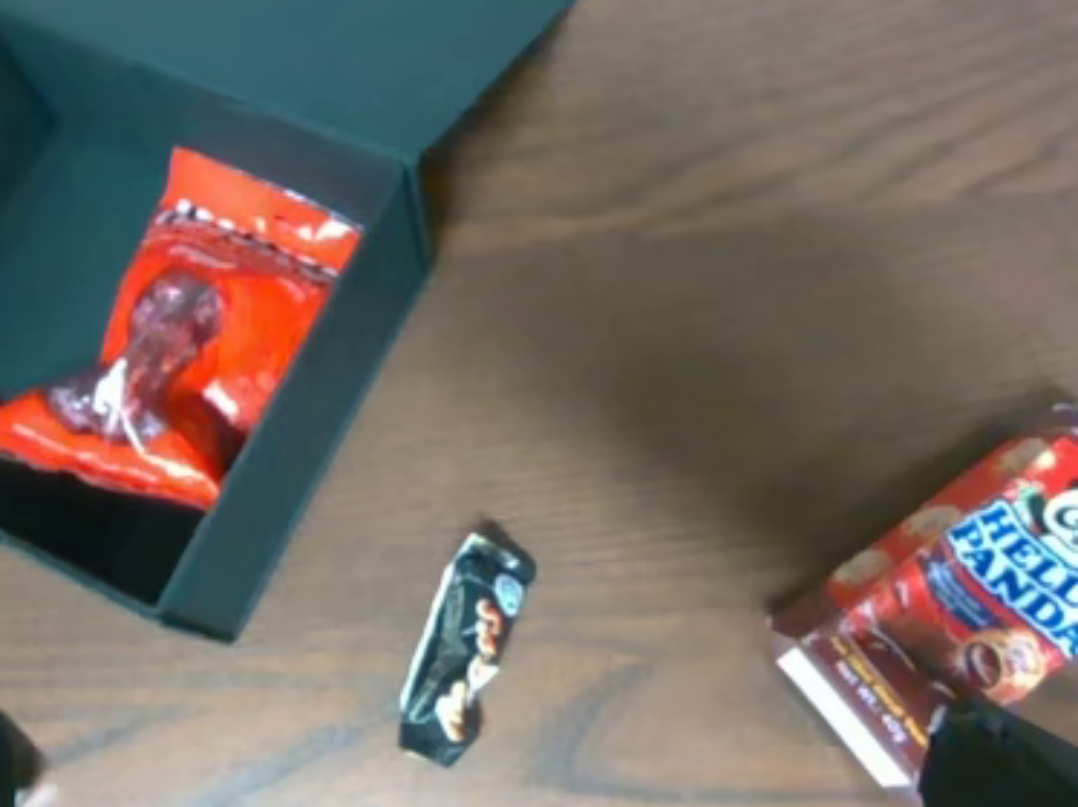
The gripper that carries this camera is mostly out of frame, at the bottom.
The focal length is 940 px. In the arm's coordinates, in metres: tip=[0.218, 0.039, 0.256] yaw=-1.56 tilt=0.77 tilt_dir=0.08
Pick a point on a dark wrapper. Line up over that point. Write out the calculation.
Dark wrapper: pixel (488, 574)
Going straight down, the gripper lands at: (510, 766)
Offset right in the image ~ -0.007 m
Offset up in the image ~ 0.068 m
Image right, in the arm's axes = (cos(yaw), sin(yaw)) = (cos(-1.56), sin(-1.56)) = (0.011, -1.000)
Image up, in the arm's axes = (-sin(yaw), cos(yaw)) = (1.000, 0.011)
Move = offset right * image right + offset up * image up = -0.007 * (0.011, -1.000) + 0.068 * (1.000, 0.011) = (0.068, 0.008) m
Goal = tip + move = (0.218, 0.039) + (0.068, 0.008) = (0.286, 0.047) m
Length of the move = sqrt(0.068**2 + 0.008**2) = 0.068 m
Lined up before the move (within 0.02 m)? 0.068 >= 0.02, so no
